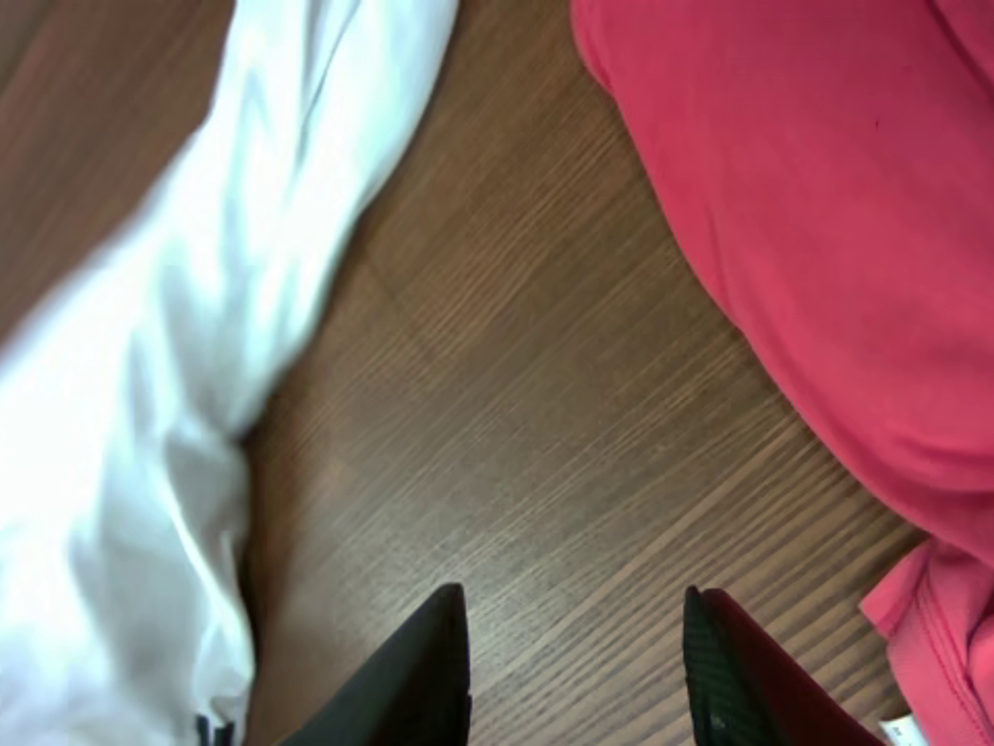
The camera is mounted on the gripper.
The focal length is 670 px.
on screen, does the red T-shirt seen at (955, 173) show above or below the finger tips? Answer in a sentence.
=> In the shot, the red T-shirt seen at (955, 173) is above the finger tips.
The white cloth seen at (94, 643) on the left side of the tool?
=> yes
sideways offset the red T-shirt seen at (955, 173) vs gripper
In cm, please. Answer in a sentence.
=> Taken left-right from the claw, the red T-shirt seen at (955, 173) is located 11.6 cm to the right.
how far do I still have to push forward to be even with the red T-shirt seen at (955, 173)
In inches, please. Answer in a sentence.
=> Projected onto the approach axis, the distance from the fingertips to the red T-shirt seen at (955, 173) comes to 6.0 in.
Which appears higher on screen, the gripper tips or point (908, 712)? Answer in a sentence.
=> In the shot, the gripper tips appear higher than point (908, 712).
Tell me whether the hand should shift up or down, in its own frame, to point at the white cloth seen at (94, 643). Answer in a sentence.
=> To aim directly at the white cloth seen at (94, 643), the end effector must shift, in its own frame, down.
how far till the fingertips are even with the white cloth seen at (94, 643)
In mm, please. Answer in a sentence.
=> Along the tool axis, the white cloth seen at (94, 643) sits beyond the tool tip by 194 mm.
